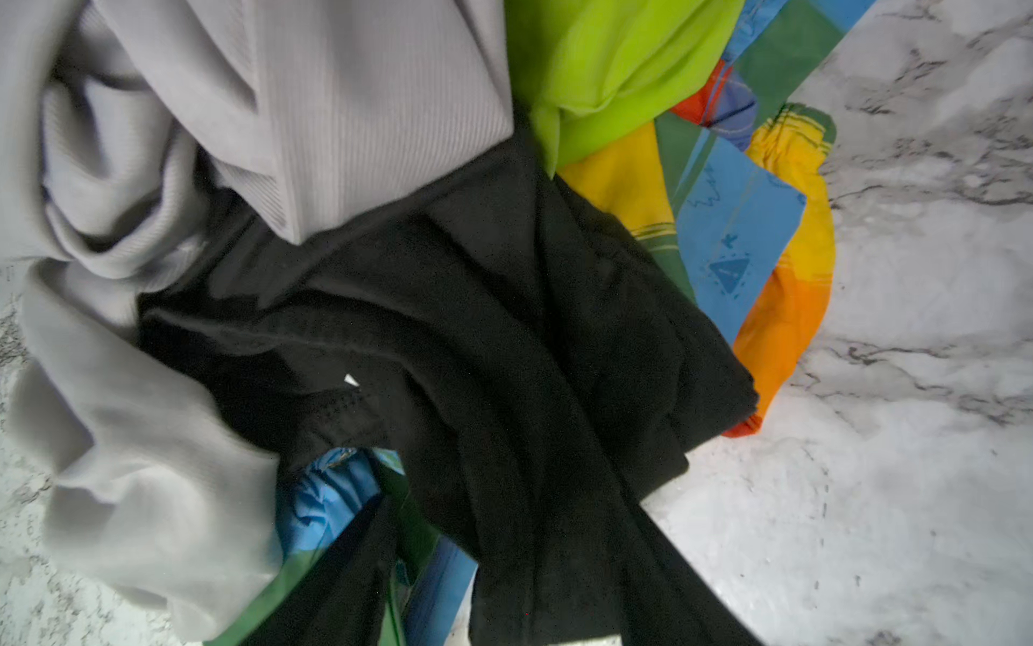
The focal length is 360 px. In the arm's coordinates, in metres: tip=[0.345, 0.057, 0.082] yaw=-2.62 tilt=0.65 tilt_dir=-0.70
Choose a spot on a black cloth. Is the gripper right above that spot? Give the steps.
Black cloth: pixel (331, 611)
Spot straight below the gripper: (497, 516)
Gap right in the image ~ -0.017 m
Gap up in the image ~ 0.000 m
Image right, in the arm's axes = (cos(yaw), sin(yaw)) = (cos(-2.62), sin(-2.62)) = (-0.867, -0.498)
Image up, in the arm's axes = (-sin(yaw), cos(yaw)) = (0.498, -0.867)
Move = gap right * image right + gap up * image up = -0.017 * (-0.867, -0.498) + 0.000 * (0.498, -0.867) = (0.015, 0.008) m
Target = tip + move = (0.345, 0.057) + (0.015, 0.008) = (0.360, 0.065) m
Distance to move = sqrt(0.015**2 + 0.008**2) = 0.017 m
Lined up (within 0.02 m)? 0.017 < 0.02, so yes
